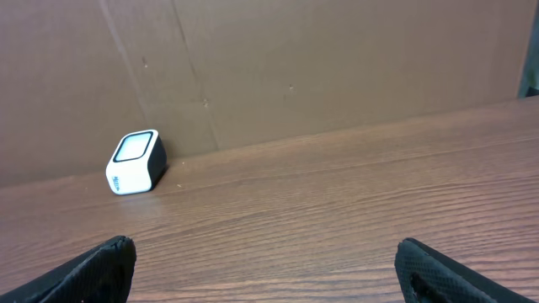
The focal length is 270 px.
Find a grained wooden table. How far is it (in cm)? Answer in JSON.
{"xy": [337, 210], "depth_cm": 38.0}
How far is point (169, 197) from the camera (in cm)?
50.3
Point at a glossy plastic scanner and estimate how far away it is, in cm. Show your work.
Position in the image: (135, 162)
Edge pixels: (106, 168), (166, 156)
Size in the image = √((166 - 106)² + (168 - 156)²) = 61 px
Physical size ≈ 11.9 cm
Depth = focal length × physical size / size in the image = 270 × 11.9 / 61 = 52.7 cm
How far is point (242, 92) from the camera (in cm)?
59.6
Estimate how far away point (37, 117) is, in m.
0.648
